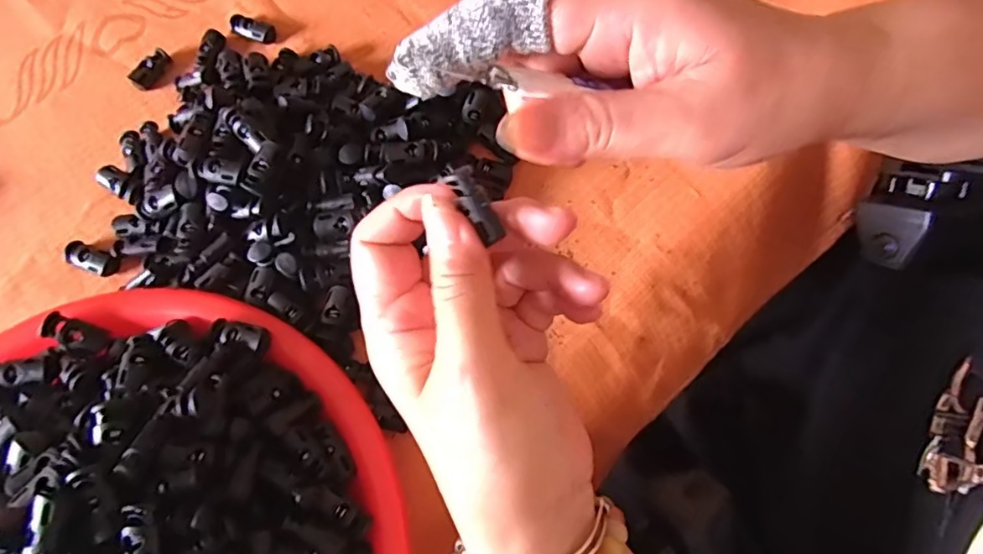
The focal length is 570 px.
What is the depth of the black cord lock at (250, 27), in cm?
35.4
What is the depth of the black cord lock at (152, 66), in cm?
34.8
